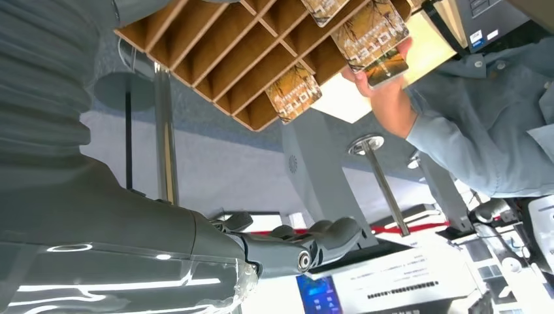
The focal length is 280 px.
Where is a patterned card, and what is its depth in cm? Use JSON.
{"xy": [293, 93], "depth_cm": 27.9}
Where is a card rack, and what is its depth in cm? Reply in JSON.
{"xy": [257, 40], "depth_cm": 25.8}
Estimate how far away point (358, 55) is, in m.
0.243
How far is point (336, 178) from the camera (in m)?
1.264
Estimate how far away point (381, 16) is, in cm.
22.8
